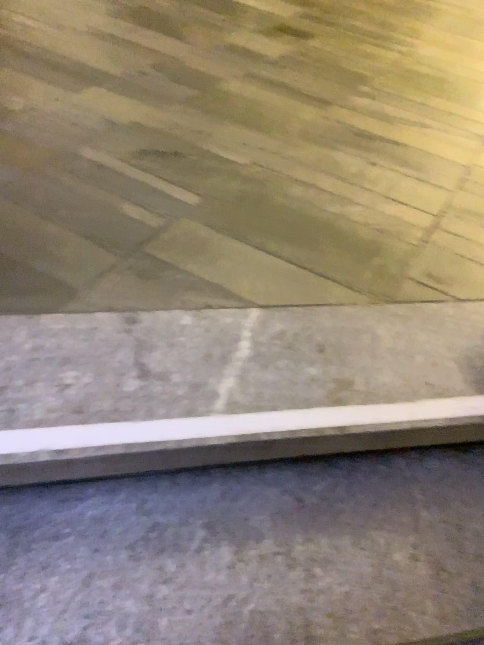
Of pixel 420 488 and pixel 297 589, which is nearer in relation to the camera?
pixel 297 589

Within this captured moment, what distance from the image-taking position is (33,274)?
4.10 feet

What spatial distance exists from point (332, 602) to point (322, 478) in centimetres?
25

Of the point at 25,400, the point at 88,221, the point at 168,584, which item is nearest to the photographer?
the point at 168,584

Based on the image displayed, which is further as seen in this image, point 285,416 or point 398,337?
point 398,337

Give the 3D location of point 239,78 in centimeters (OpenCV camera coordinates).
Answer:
(-1, -106, 240)

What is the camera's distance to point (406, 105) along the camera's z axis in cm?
246

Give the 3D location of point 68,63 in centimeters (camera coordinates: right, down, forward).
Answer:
(-72, -104, 223)

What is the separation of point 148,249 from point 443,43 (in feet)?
10.3

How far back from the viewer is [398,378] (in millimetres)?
1165

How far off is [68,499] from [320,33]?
10.1 feet

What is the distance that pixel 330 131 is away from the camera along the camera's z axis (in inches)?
83.0

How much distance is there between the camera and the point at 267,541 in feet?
3.33

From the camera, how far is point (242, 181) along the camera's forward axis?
171 cm

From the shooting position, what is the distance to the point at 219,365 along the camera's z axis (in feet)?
3.67

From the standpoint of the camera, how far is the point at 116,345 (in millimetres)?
1120

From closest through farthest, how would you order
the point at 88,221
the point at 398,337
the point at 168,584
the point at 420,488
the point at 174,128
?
the point at 168,584
the point at 420,488
the point at 398,337
the point at 88,221
the point at 174,128

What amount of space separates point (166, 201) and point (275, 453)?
32.5 inches

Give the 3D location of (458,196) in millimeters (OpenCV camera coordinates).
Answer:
(751, -411, 1861)

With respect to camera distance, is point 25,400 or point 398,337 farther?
point 398,337

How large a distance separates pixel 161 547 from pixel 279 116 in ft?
5.60

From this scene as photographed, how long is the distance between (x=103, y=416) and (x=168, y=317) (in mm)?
293

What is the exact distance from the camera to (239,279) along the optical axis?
1.33 meters
